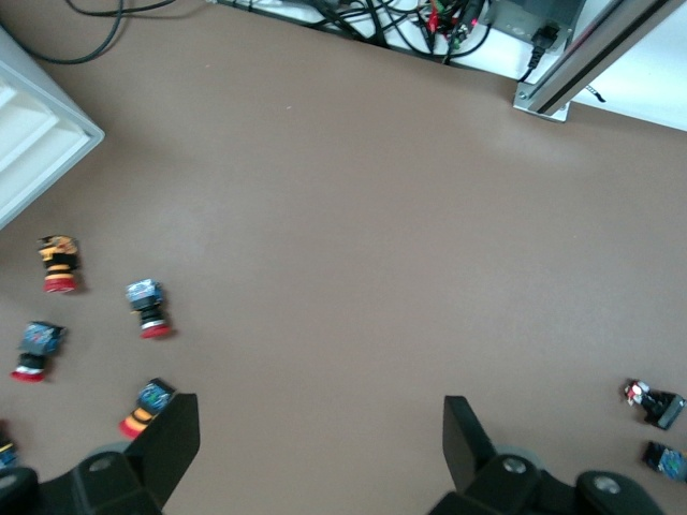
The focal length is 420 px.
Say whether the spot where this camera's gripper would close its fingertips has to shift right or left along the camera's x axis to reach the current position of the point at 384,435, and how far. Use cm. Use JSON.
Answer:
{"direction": "right", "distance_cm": 6.3}

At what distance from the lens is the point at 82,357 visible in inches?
22.80

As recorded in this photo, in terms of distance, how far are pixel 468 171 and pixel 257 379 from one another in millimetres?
424

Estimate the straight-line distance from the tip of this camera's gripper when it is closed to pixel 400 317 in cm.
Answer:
43.4

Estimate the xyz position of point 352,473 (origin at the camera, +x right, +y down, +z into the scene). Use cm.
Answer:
(0.8, 29.2, 57.1)

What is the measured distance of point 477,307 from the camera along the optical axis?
1.942 feet

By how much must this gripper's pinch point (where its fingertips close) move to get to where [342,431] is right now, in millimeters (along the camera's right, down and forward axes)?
(5, 173, 411)

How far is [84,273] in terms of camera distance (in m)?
0.588

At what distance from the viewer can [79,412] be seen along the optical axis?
57.3 centimetres

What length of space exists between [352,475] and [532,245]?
413 millimetres

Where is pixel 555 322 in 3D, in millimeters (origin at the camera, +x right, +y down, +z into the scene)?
(298, 86, 592)

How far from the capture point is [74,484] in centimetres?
9.9

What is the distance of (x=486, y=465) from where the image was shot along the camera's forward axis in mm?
110

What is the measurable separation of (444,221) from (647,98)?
364 mm

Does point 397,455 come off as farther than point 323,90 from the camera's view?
No

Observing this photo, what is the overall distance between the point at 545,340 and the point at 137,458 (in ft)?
1.931

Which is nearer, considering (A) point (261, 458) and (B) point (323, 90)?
(A) point (261, 458)

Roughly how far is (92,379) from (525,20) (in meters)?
0.803

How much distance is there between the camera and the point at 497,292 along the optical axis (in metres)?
0.594

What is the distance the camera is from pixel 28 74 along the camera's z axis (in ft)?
1.632

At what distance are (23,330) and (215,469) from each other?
0.334 m

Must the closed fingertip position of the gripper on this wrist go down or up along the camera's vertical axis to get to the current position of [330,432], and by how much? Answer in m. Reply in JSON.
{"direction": "down", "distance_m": 0.174}

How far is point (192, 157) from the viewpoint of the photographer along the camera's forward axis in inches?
23.73

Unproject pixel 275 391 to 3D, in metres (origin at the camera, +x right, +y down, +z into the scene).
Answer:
(-0.100, 0.180, 0.578)
